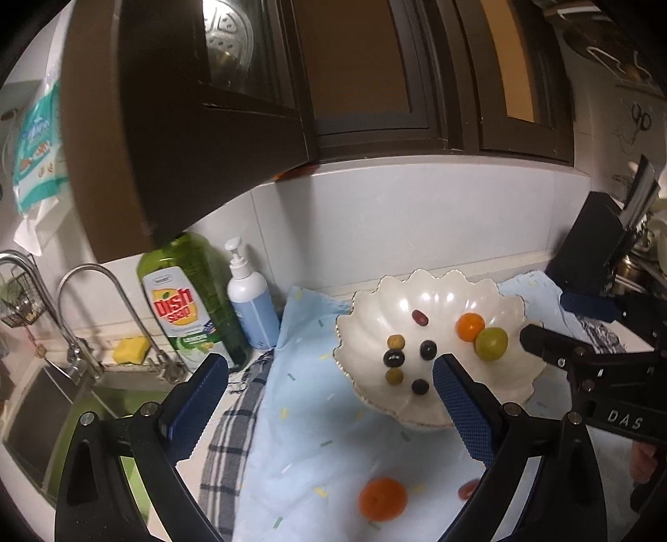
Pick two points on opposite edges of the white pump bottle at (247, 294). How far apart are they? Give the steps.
Real size ≈ 5.7 cm
Edge pixels: (230, 301), (268, 288)
Apparent size = sqrt((268 - 230)^2 + (301 - 288)^2) = 40 px
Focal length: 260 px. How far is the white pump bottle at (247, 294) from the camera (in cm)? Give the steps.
Depth = focal length * real size / apparent size = 260 * 5.7 / 40 = 37.0 cm
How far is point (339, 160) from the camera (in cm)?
37.5
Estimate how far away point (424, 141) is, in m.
0.432
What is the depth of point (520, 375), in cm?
23.0
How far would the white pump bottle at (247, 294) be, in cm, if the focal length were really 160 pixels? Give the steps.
Depth = focal length * real size / apparent size = 160 * 5.7 / 40 = 22.8 cm
